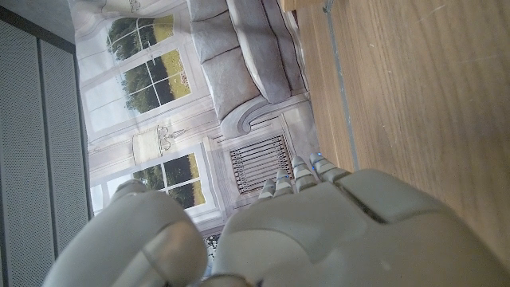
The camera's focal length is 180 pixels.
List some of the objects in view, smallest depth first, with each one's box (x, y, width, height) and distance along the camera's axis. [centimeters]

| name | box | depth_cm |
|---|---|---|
| printed fabric backdrop | [69, 0, 137, 214] | 65.3 |
| grey perforated panel | [41, 41, 47, 212] | 120.8 |

